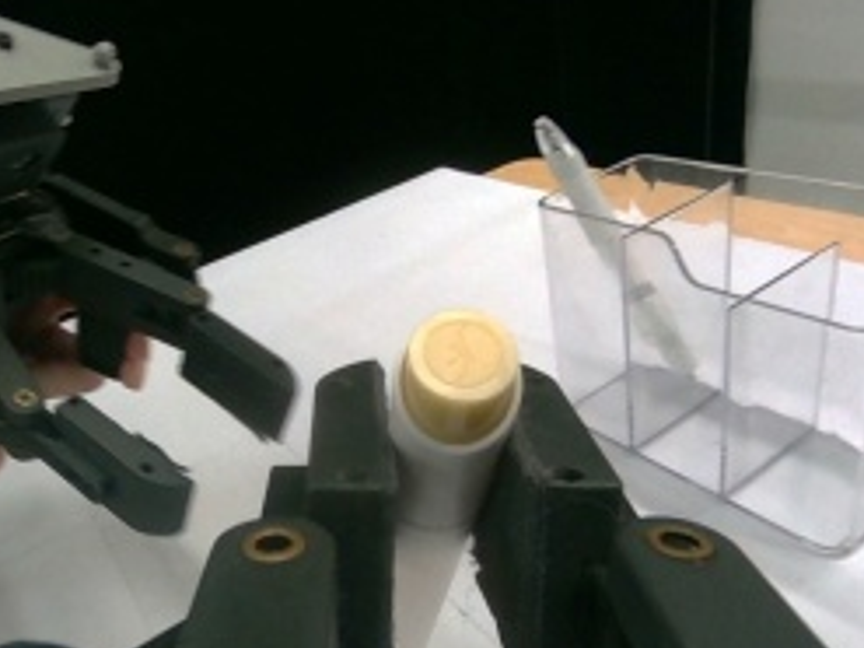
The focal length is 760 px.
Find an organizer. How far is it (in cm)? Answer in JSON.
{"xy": [764, 292], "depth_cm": 24.3}
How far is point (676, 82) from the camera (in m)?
1.287
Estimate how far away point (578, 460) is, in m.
0.082
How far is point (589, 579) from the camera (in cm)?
7.9
